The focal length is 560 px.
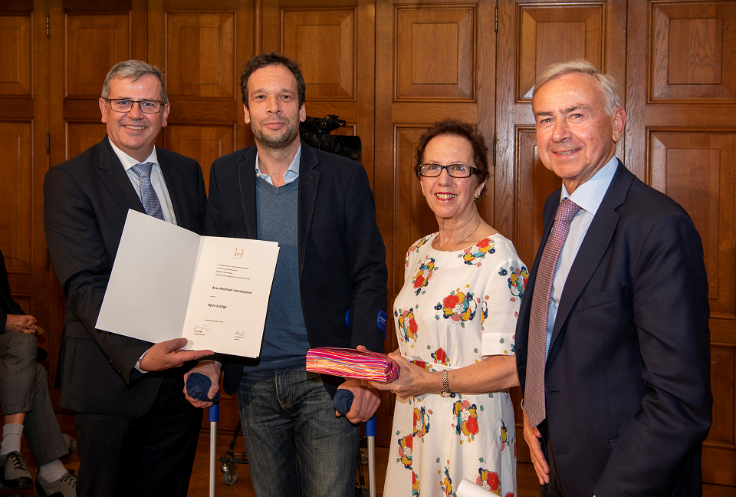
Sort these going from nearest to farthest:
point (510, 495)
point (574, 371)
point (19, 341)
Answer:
1. point (574, 371)
2. point (510, 495)
3. point (19, 341)

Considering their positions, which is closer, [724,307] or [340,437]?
[340,437]

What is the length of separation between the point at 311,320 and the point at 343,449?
44 cm

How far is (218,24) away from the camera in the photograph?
12.5ft

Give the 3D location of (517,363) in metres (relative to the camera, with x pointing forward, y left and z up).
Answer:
(1.52, -0.41, -0.31)

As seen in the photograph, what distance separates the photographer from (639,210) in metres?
1.23

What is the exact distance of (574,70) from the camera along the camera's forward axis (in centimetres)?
140

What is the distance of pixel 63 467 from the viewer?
124 inches

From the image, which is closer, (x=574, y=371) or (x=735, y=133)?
(x=574, y=371)

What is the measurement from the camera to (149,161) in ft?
6.67

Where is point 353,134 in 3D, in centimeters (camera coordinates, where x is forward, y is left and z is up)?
(375, 10, 77)

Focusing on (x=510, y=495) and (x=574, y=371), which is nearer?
(x=574, y=371)

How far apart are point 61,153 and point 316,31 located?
207 cm

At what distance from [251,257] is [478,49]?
2468 mm

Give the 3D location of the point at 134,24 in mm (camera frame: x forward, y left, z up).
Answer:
(3904, 1635, 1565)

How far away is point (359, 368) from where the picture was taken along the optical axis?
141 centimetres

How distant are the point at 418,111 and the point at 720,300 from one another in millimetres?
2207

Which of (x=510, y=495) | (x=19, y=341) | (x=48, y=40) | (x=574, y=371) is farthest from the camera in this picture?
(x=48, y=40)

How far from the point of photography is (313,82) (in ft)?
12.3

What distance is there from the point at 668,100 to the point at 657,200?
104 inches

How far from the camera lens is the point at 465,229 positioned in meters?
1.82

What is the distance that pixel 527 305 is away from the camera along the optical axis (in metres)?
1.49

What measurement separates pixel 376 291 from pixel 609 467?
0.88 metres
